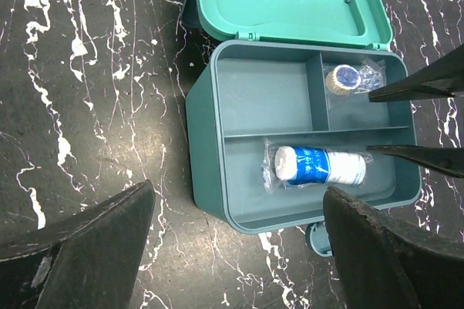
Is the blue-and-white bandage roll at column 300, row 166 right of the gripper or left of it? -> right
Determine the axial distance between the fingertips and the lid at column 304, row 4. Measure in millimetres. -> 254 mm more.
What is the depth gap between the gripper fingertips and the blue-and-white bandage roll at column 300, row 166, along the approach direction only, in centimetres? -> 7.3 cm along the approach axis.
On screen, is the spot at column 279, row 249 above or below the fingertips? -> The spot at column 279, row 249 appears below the fingertips in the photo.
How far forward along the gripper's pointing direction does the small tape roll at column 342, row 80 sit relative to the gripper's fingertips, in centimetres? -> 16.0 cm from the fingertips.
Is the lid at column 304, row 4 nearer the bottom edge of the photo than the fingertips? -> Nope.
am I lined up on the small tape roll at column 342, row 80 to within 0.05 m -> nope
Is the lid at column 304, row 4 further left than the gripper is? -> nope
